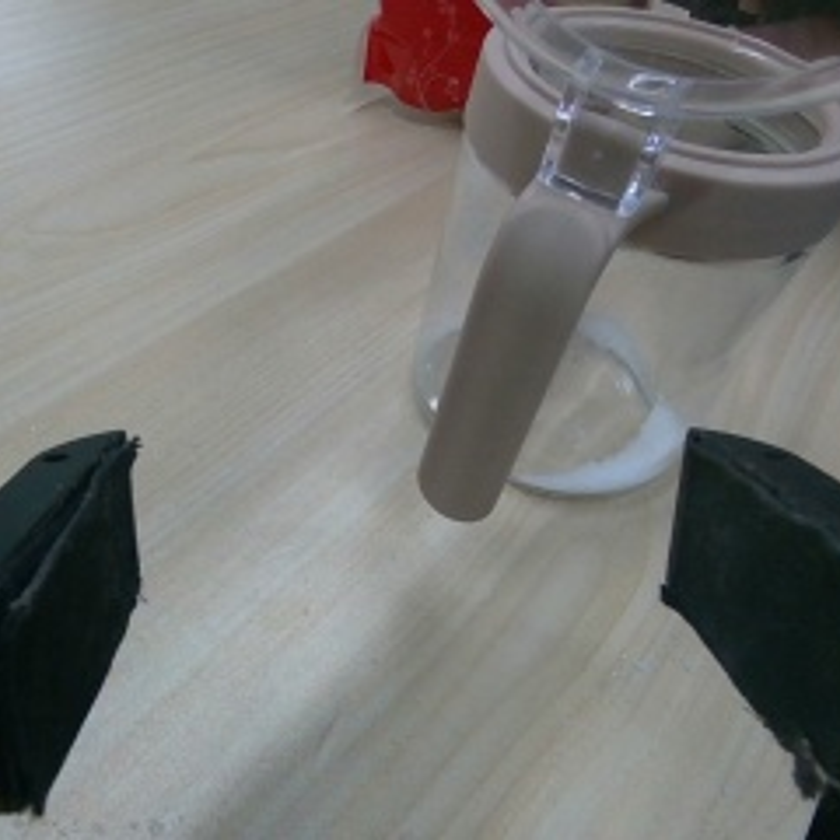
how wide would u say the beige handle seen at column 561, row 236 is
[mm] Digits only. 17
distance from camera to the beige handle seen at column 561, row 236? [mm] Digits only. 121
